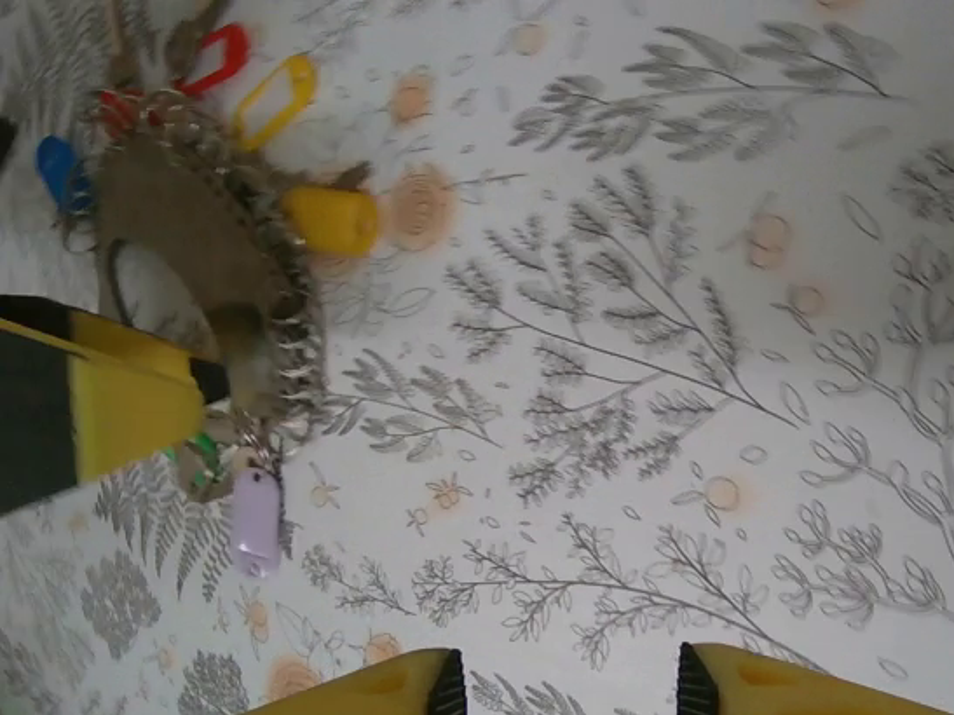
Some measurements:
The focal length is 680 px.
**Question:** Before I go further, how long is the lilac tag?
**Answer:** 0.047 m.

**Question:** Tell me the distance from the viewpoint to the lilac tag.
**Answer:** 0.279 m.

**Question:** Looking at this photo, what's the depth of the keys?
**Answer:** 0.246 m.

